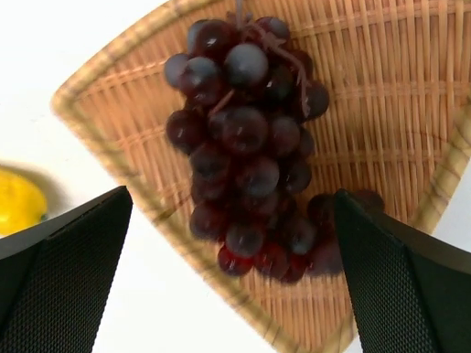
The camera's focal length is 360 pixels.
For this image, determine the depth of the woven fruit bowl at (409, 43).
1: 48 mm
2: 314 mm
3: 90 mm
4: 168 mm
4
The woven fruit bowl, left of the hand or right of it?
1: right
2: left
1
